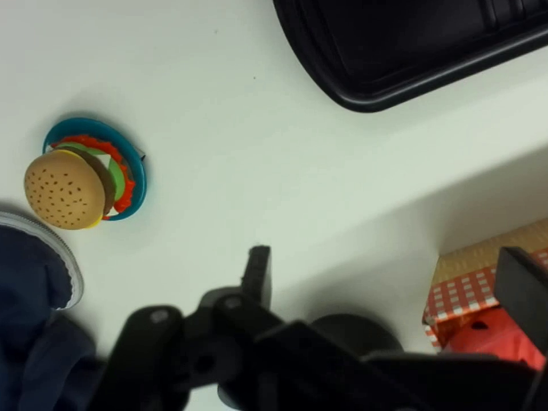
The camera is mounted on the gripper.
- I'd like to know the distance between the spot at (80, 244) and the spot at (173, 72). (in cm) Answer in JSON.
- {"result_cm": 20.6}
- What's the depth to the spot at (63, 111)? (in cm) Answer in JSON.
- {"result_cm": 37.4}
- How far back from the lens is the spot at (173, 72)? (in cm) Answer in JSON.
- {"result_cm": 33.9}
